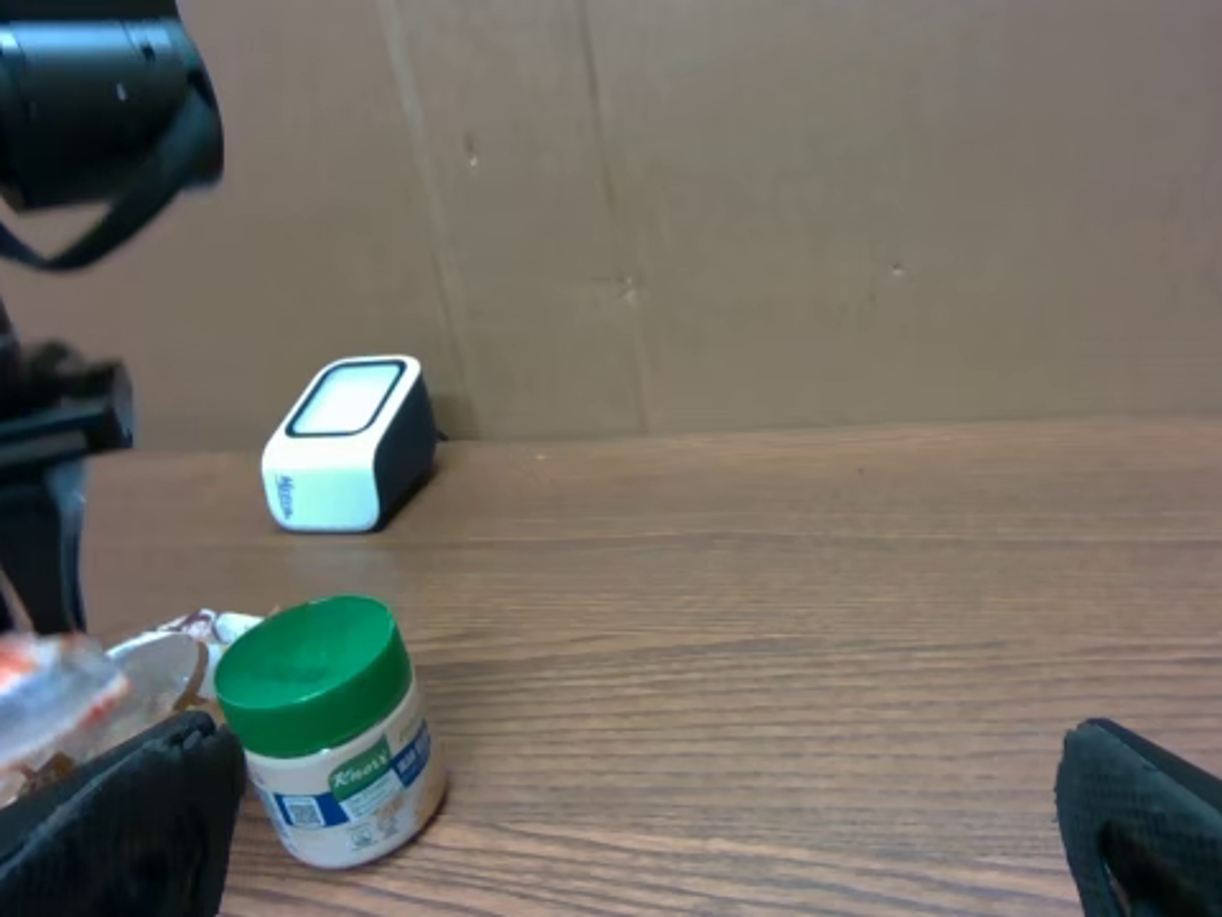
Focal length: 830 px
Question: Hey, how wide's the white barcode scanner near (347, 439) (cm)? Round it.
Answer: Best guess: 12cm.

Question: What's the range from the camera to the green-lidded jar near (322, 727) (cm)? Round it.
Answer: About 29cm.

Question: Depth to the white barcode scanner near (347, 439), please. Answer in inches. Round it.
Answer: It's 22in away.

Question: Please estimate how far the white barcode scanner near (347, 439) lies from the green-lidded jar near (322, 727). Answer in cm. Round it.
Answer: roughly 32cm

